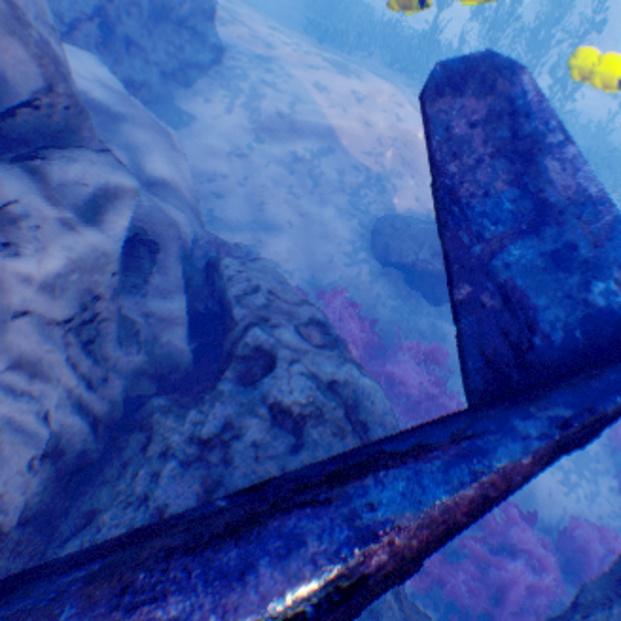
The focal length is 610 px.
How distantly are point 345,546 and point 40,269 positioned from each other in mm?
3197

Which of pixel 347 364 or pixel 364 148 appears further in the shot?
pixel 364 148

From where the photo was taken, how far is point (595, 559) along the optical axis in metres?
8.97

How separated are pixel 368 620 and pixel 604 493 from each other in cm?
806

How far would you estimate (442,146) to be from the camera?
164 inches

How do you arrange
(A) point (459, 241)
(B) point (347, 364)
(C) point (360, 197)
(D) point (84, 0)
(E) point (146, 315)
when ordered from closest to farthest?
1. (A) point (459, 241)
2. (B) point (347, 364)
3. (E) point (146, 315)
4. (D) point (84, 0)
5. (C) point (360, 197)

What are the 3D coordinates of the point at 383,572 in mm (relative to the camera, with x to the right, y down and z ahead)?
(360, 1165, 2965)

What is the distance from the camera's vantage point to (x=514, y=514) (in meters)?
9.42

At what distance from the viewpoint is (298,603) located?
286 cm

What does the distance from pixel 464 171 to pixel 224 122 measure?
7645 mm

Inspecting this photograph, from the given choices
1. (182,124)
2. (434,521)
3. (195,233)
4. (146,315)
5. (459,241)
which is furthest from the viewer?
(182,124)

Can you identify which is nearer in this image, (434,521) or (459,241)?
(434,521)

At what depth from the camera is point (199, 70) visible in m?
11.3

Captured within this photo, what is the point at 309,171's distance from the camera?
1144 centimetres

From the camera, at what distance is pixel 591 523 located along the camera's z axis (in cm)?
972

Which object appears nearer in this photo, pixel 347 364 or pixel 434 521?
pixel 434 521

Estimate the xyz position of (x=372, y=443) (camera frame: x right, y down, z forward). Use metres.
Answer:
(0.37, 0.72, 3.53)

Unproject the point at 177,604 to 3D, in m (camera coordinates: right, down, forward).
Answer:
(-0.50, 1.17, 2.85)

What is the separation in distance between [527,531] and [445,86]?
23.3 feet

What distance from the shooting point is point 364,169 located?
12.1 meters

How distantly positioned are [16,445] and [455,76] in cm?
403

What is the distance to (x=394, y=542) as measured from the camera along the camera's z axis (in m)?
2.95

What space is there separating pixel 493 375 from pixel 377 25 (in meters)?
19.0
